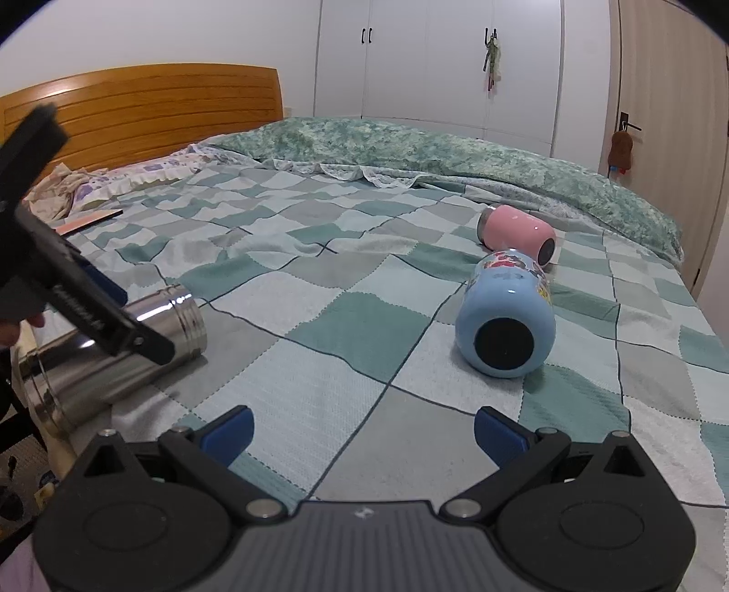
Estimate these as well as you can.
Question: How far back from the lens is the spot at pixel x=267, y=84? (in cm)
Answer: It's roughly 165.0 centimetres from the lens.

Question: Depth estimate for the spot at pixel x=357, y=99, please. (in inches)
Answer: About 77.8 inches.

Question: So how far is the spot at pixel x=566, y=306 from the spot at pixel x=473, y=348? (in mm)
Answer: 199 millimetres or so.

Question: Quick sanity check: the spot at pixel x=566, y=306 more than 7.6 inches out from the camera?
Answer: Yep.

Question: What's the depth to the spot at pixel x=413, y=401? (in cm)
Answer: That's 22.7 centimetres.

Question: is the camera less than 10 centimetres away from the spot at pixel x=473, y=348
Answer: Nope.

